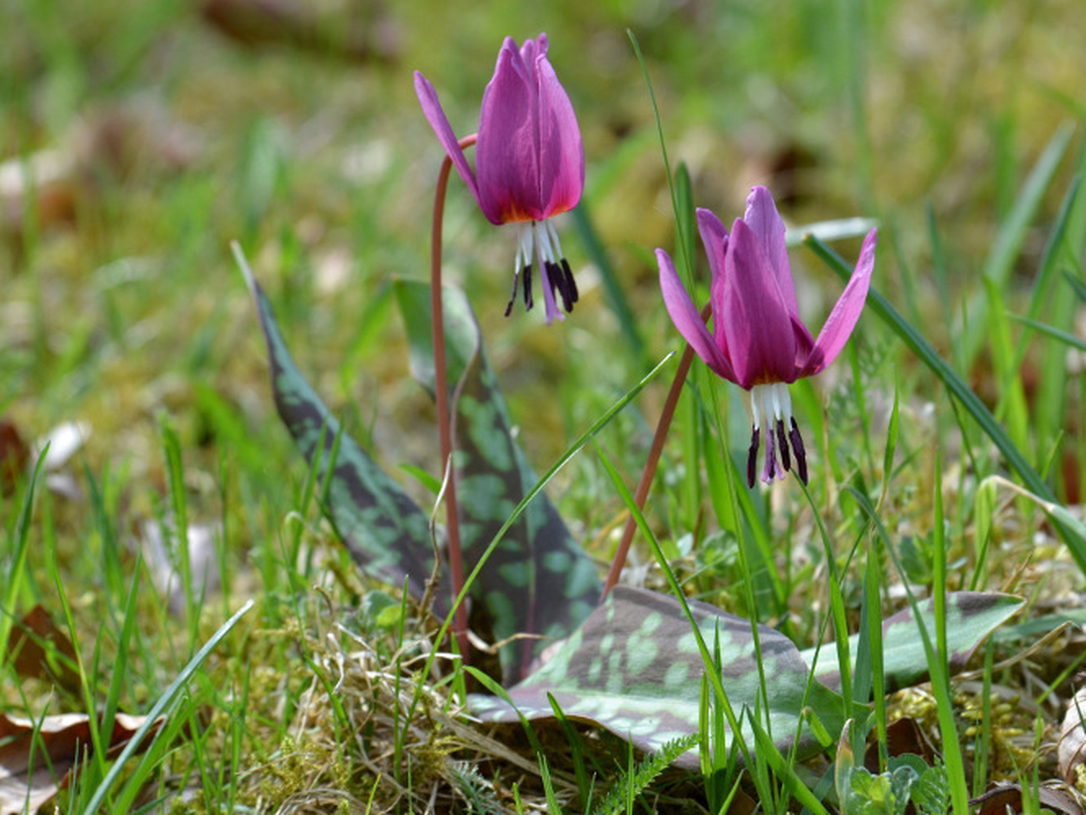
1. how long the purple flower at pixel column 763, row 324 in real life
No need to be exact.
about 5 cm
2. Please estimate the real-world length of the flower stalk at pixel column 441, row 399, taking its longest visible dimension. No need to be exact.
about 10 cm
